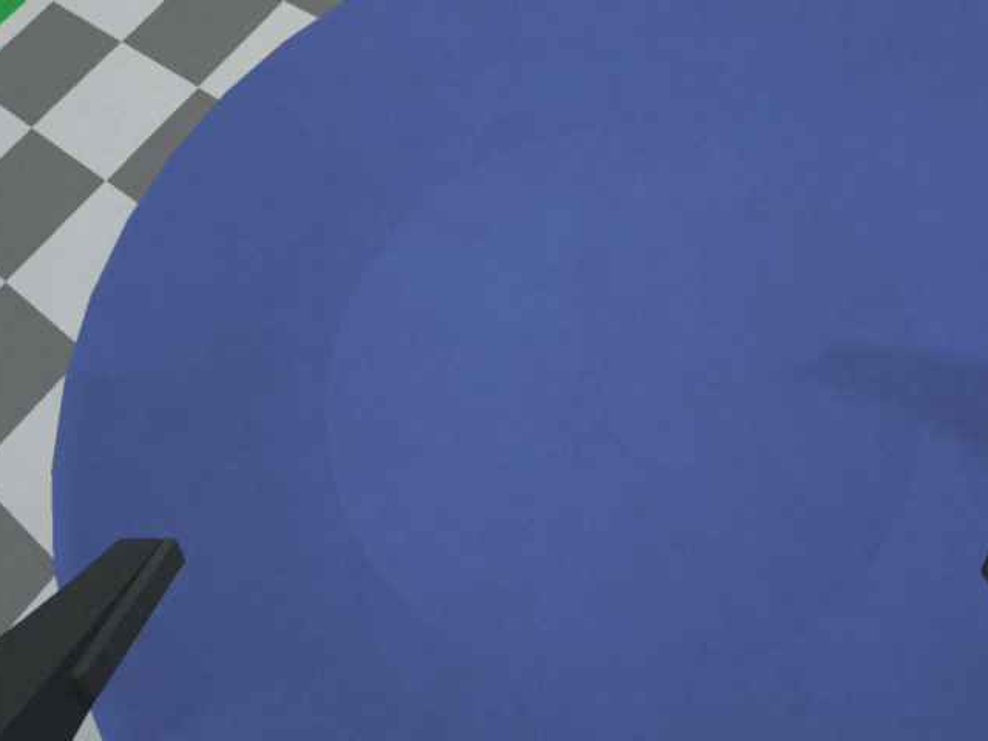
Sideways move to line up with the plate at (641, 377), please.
0.015 meters to the right.
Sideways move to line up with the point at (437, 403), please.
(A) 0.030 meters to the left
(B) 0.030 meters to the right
A
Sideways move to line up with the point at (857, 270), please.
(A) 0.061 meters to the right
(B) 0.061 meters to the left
A
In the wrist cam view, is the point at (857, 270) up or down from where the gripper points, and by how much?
0.010 meters up.
